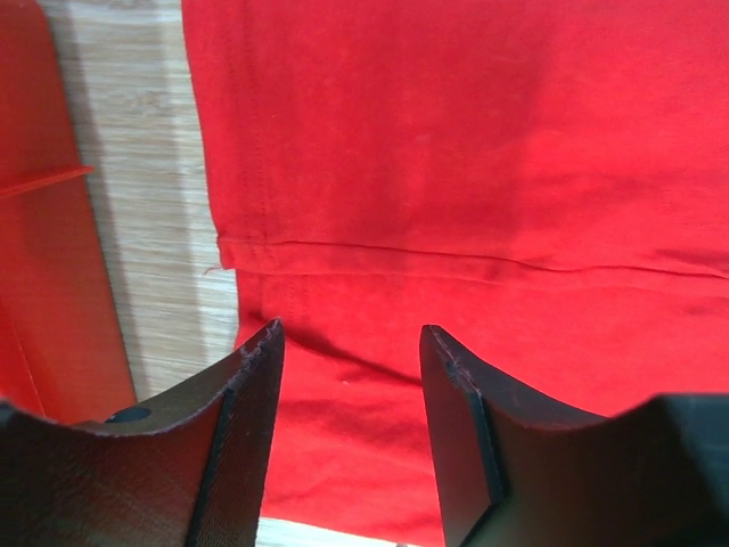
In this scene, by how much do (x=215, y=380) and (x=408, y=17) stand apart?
12.3cm

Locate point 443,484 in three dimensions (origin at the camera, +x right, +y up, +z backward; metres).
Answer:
(0.019, -0.051, -0.109)

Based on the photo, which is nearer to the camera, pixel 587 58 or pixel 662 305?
pixel 587 58

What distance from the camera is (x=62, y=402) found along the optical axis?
6.61 inches

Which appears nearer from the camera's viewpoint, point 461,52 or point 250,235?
point 461,52

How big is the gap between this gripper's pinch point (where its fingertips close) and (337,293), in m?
0.038

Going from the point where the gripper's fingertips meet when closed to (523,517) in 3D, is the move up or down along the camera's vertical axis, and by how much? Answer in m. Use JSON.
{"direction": "down", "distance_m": 0.017}

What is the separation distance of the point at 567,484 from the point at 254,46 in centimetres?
15.3

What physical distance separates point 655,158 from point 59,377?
0.225 meters

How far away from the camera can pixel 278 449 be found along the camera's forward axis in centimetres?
22.4

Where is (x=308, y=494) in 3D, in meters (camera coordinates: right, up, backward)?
(-0.030, -0.114, -0.232)

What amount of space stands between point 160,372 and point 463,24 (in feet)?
0.660

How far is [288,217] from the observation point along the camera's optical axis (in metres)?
0.170

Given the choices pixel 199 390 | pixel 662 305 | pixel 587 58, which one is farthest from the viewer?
pixel 662 305

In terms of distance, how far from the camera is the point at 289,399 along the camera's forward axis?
0.680ft

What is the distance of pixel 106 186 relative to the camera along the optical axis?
18.3 centimetres

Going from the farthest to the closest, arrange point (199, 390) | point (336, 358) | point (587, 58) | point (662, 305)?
point (336, 358)
point (662, 305)
point (587, 58)
point (199, 390)

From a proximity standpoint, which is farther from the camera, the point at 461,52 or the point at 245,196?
the point at 245,196

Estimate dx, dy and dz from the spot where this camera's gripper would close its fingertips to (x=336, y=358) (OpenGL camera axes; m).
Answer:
(-0.009, -0.018, -0.047)

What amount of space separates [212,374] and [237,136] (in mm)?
96

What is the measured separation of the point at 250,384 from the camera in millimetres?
98

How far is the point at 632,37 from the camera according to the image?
13.3 cm

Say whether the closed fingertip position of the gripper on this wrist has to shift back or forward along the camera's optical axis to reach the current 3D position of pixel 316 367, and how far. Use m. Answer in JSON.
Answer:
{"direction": "forward", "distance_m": 0.048}

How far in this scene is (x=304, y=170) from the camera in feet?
0.533

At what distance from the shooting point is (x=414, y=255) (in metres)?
0.170

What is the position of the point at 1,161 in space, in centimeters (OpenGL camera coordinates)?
(-11.7, 3.7, -14.2)

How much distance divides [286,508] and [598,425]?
0.235 meters
